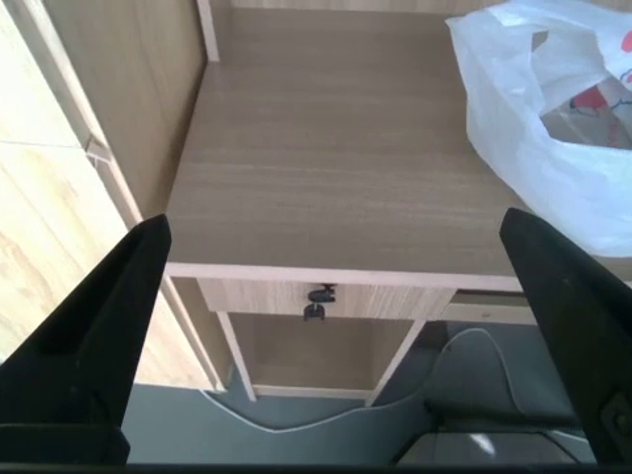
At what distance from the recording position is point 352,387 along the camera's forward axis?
92.4cm

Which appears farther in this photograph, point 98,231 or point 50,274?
point 50,274

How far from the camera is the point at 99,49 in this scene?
1.100 feet

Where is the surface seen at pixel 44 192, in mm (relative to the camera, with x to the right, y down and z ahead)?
(-254, -41, 391)

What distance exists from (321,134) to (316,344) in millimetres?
579

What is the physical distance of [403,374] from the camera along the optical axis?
1.045 m

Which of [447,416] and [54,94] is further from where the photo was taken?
[447,416]

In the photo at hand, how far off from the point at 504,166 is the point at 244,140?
27.6 cm

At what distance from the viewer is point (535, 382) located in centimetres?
104.9

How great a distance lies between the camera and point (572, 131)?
54.2cm

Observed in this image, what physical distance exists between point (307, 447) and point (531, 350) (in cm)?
59.5

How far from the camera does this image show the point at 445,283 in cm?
42.6

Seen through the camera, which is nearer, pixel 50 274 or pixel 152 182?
pixel 152 182

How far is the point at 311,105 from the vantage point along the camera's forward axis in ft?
1.782

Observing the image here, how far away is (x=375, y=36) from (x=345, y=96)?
0.491ft

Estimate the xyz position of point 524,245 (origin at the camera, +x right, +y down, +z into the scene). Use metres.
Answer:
(0.055, 0.002, 0.118)

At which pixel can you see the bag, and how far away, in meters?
[590, 125], 0.550 meters

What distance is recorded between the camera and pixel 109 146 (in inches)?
14.34
